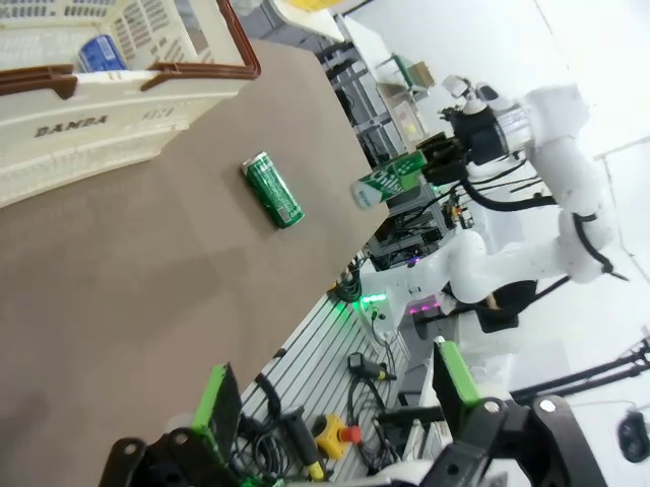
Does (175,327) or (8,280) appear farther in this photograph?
(175,327)

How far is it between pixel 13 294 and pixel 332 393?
0.747 meters

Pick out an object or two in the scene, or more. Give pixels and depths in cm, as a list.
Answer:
- blue can (103, 51): 36.5 cm

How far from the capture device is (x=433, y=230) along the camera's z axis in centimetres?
267.2

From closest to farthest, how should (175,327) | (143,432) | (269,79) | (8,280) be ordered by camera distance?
(8,280) → (143,432) → (175,327) → (269,79)

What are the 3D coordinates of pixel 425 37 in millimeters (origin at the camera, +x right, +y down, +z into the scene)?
(1091, -2211, 3238)

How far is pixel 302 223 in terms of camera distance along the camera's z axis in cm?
81.7

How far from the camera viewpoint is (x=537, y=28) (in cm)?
273.3

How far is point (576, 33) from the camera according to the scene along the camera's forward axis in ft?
8.436

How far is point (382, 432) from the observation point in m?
0.918

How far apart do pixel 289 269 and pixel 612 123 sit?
4080mm

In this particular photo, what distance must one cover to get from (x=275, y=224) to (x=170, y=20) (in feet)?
1.447

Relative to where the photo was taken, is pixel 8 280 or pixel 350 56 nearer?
pixel 8 280

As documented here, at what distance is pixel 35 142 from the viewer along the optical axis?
0.217 m

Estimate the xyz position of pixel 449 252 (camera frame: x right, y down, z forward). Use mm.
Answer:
(366, 1, 991)

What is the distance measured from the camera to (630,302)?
2630 mm

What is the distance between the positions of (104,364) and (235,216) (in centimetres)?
36.1

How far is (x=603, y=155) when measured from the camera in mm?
3047
